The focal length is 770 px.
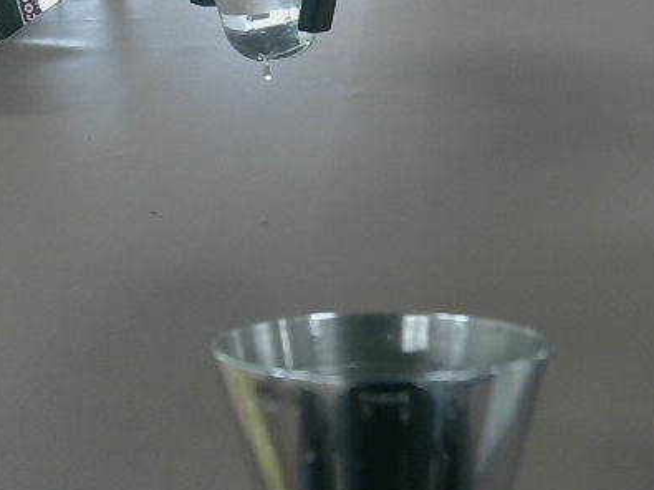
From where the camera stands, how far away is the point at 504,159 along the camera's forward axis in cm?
64.8

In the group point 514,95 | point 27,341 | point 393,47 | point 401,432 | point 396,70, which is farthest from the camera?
point 393,47

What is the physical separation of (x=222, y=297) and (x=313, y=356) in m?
0.403

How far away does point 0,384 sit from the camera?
1.535 feet

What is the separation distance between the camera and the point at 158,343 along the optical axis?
48.9cm

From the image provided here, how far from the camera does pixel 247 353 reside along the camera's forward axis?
4.68 inches

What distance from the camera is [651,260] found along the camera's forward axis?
20.53 inches

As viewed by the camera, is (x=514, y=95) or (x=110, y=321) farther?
(x=514, y=95)

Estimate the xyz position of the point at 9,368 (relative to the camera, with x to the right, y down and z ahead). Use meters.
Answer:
(-0.198, 0.077, 0.480)

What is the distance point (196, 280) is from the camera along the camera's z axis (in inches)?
21.30

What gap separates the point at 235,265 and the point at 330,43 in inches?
17.57

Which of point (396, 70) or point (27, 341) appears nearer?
point (27, 341)

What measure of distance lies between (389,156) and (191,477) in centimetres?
35.4

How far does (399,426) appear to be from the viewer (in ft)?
0.296

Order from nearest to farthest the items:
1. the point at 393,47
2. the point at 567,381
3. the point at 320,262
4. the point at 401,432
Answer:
the point at 401,432, the point at 567,381, the point at 320,262, the point at 393,47

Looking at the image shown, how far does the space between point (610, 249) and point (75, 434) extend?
14.36 inches

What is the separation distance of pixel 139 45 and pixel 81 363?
585 mm

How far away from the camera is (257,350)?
121 millimetres

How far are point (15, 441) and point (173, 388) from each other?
0.090m

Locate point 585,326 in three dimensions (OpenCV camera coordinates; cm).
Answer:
(15.6, 4.9, 47.3)

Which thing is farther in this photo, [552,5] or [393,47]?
[552,5]

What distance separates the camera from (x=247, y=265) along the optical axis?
0.552 m

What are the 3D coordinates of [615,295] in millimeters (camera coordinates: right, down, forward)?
(183, 32, 496)
